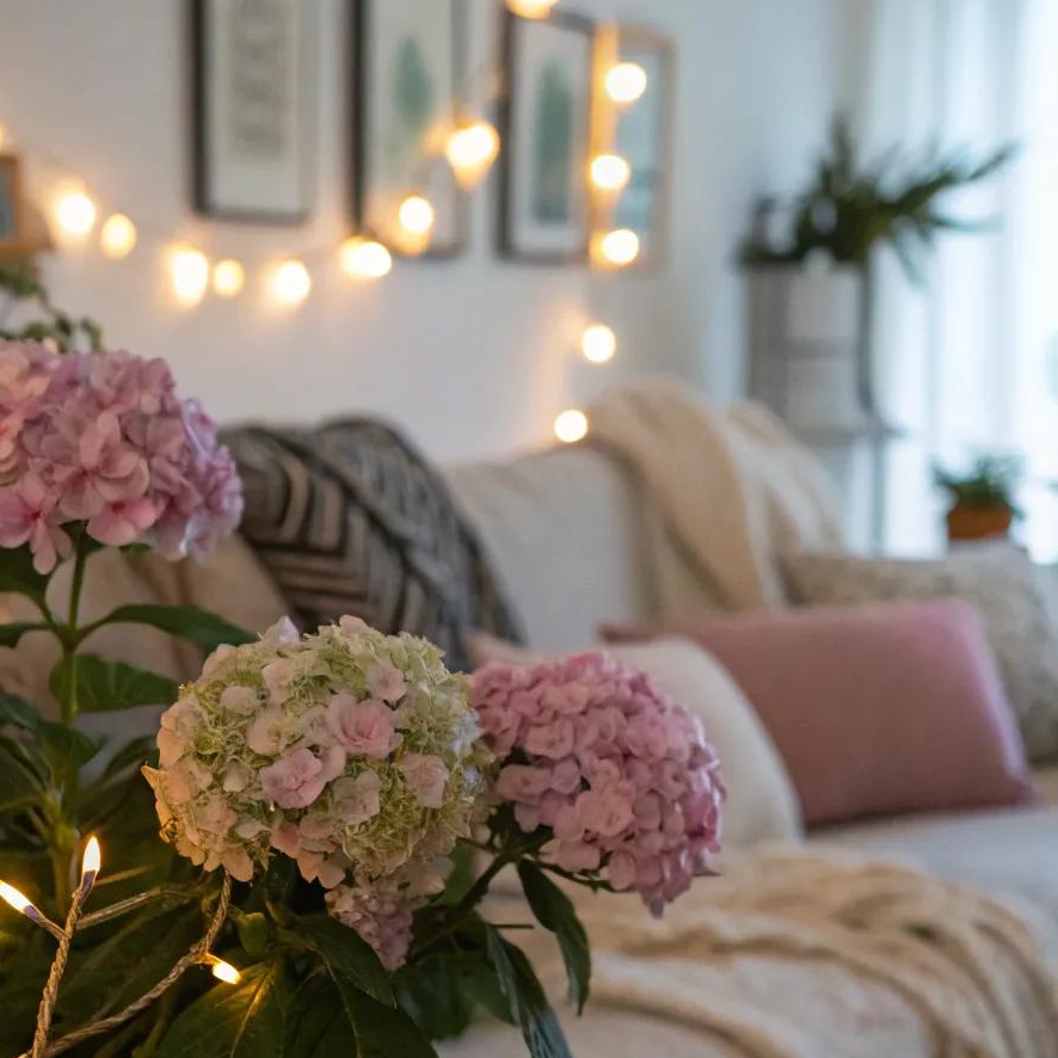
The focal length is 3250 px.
(1) Please compare the pink throw pillow @ column 877, row 705 and the pink hydrangea bloom @ column 61, row 460 and say which is nearer to the camera.
Solution: pink hydrangea bloom
(2) Could you work out the distance between the pink throw pillow @ column 877, row 705 and the pink hydrangea bloom @ column 61, row 460 (centimeters)? Round it. Number only.
Solution: 153
(3) Guess the length of the pink throw pillow @ column 877, row 705. (in centimeters) Round it. Number only.
Solution: 42
